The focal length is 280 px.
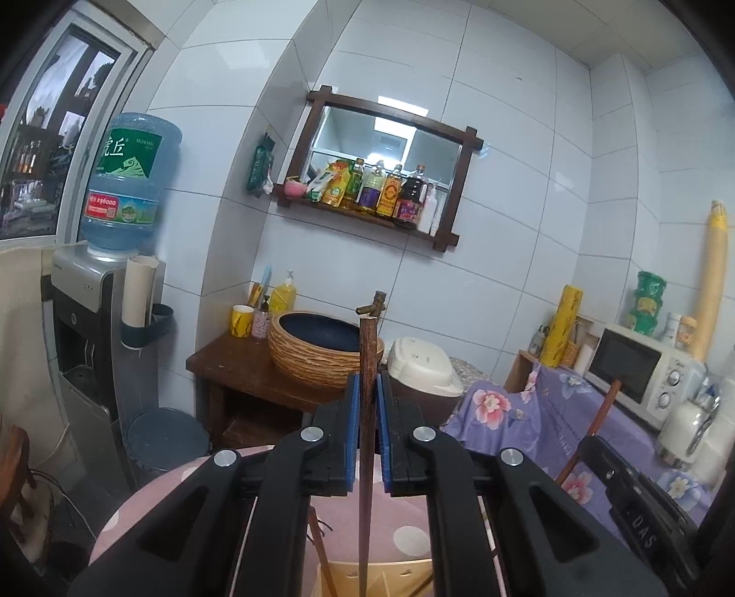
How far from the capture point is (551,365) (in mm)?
1009

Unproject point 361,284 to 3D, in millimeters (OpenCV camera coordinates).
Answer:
(-27, -95, 1156)

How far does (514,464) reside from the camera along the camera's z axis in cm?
6.1

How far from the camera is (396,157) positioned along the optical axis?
1.060 m

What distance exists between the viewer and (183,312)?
2.459 feet

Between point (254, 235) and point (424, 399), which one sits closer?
point (424, 399)

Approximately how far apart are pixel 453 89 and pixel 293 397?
4.682ft

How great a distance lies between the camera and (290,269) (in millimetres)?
1089

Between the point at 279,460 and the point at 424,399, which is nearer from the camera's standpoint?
the point at 279,460

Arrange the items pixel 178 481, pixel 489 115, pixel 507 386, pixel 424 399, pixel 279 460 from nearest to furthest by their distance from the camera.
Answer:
1. pixel 279 460
2. pixel 178 481
3. pixel 424 399
4. pixel 489 115
5. pixel 507 386

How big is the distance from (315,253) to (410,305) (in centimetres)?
44.8

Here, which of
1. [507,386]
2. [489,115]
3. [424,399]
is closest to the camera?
[424,399]

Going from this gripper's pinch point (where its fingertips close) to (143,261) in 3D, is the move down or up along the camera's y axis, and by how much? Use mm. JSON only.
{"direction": "up", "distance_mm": 152}

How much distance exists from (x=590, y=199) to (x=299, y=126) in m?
1.489

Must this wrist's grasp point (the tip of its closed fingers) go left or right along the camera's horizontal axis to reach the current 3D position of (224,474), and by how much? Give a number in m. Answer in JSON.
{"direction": "left", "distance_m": 0.037}

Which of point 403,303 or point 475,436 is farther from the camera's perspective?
point 403,303

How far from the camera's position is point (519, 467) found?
0.059 meters

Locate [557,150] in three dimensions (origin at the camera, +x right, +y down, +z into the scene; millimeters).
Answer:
(969, -806, 1033)

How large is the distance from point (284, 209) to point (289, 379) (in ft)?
2.256

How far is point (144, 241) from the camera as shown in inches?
24.53

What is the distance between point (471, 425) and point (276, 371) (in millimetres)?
623

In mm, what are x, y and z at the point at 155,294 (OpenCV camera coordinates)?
(-671, -44, 705)

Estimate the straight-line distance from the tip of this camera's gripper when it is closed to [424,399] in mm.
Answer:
640

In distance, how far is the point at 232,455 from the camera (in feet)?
0.213

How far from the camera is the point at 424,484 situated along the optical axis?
0.064 m

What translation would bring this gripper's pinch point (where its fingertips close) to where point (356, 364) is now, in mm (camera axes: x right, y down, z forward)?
(-34, 124, 655)

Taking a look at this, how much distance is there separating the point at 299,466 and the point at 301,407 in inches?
28.99
